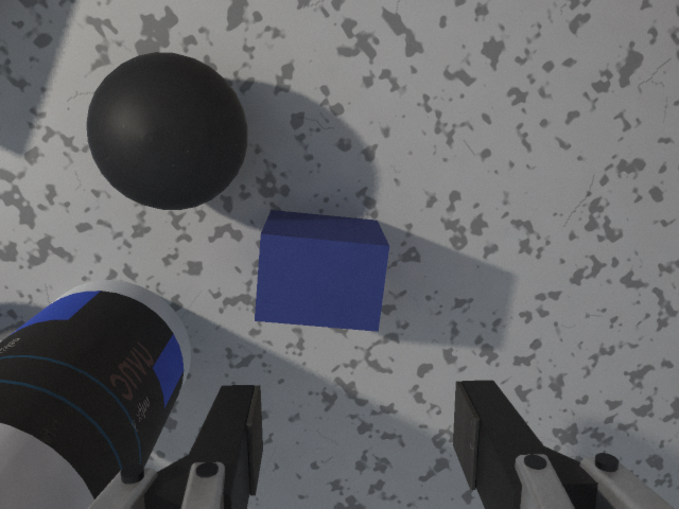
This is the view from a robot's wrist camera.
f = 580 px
How far is the block at (x=321, y=270) from where the picture was taken? No need to be exact. Tell me briefly. -> Roughly 0.21 m.
What's the distance between the block at (x=321, y=270) and the ball at (x=167, y=130)? No need to be exact. Answer in a sentence. -> They're about 0.07 m apart.
Give me the direct distance from the spot at (x=529, y=352) to the bottle at (x=86, y=392). No need to be exact. Tell me briefly. -> Straight line: 0.19 m.
closest to cam between the ball at (x=167, y=130) and the spot at (x=638, y=183)? Answer in a sentence. -> The ball at (x=167, y=130) is closest.
